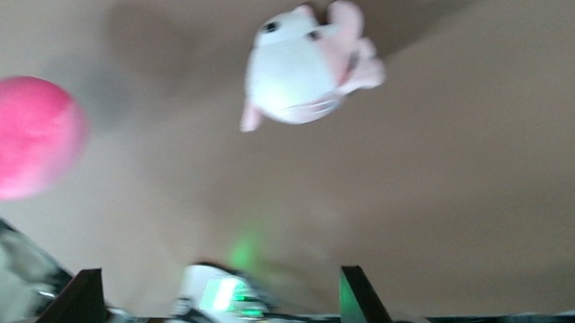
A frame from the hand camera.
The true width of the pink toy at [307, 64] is 11.0 cm.
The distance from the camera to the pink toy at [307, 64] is 38.3 cm.
